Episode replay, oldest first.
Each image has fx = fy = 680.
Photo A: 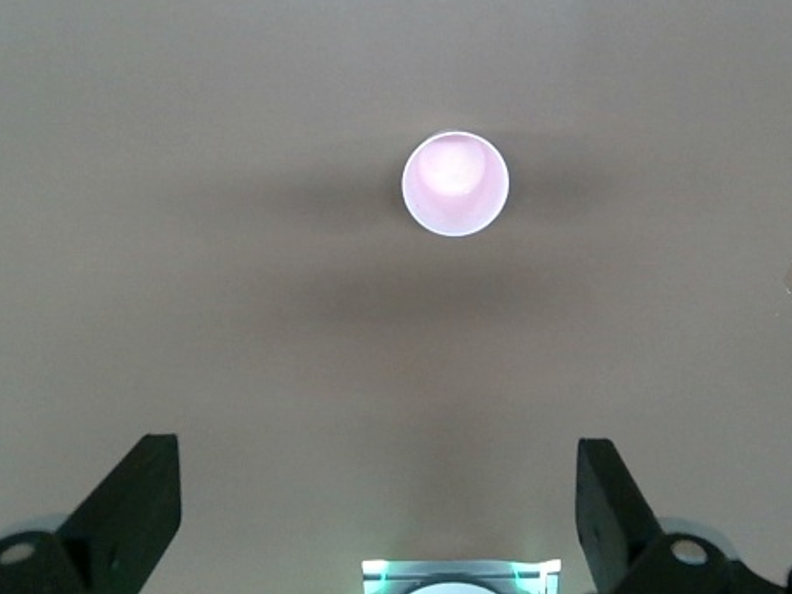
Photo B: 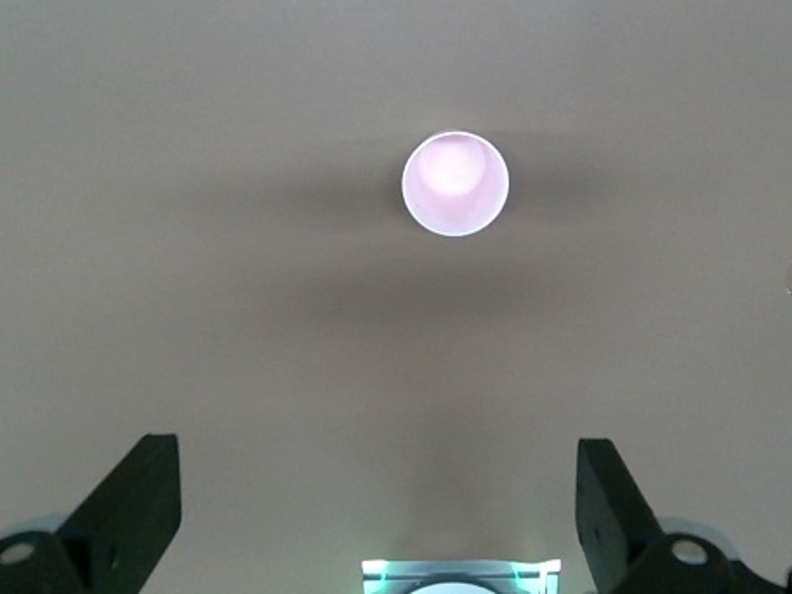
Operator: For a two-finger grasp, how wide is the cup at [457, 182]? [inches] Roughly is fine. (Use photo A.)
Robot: roughly 3 inches
